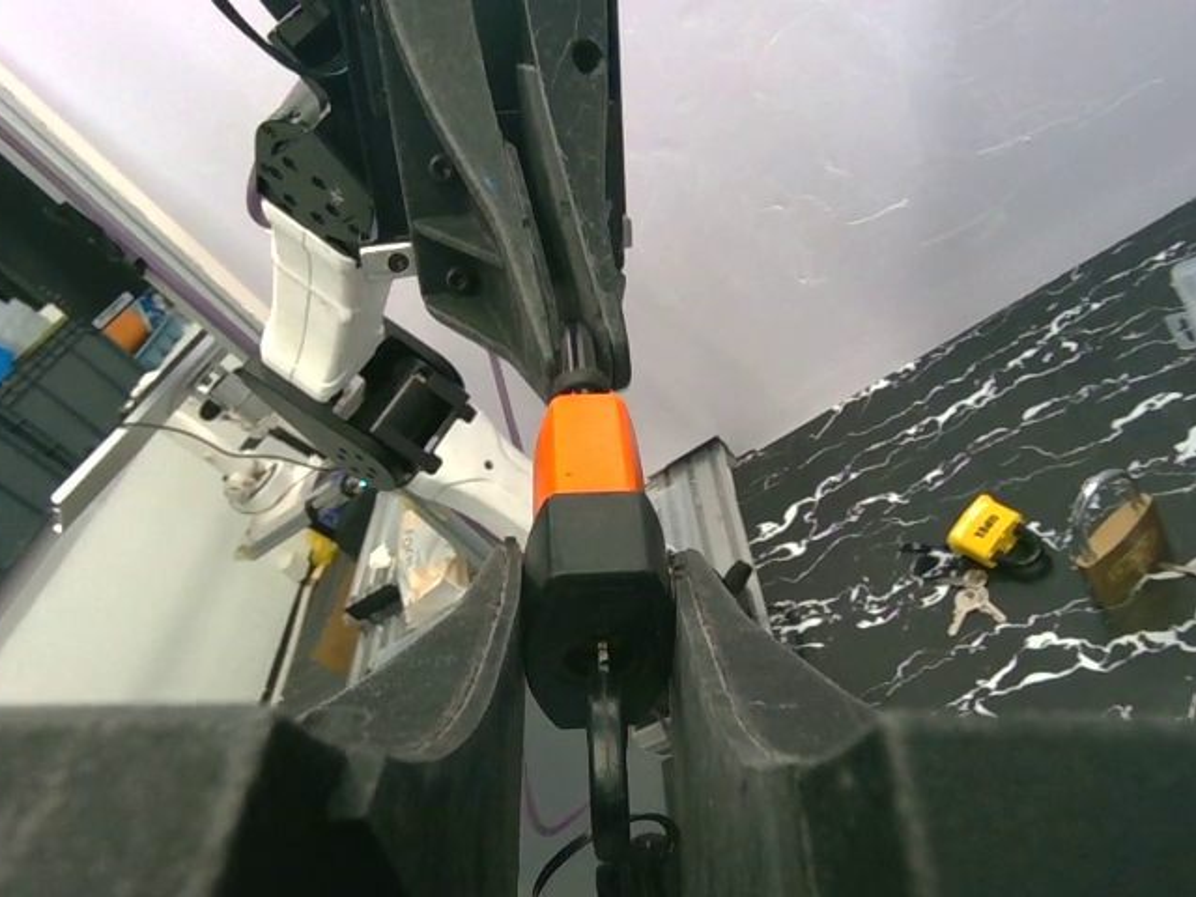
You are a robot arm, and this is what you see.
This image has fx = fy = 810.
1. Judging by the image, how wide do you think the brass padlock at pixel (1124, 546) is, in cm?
6.4 cm.
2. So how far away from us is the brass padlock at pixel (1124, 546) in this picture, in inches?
20.5 in.
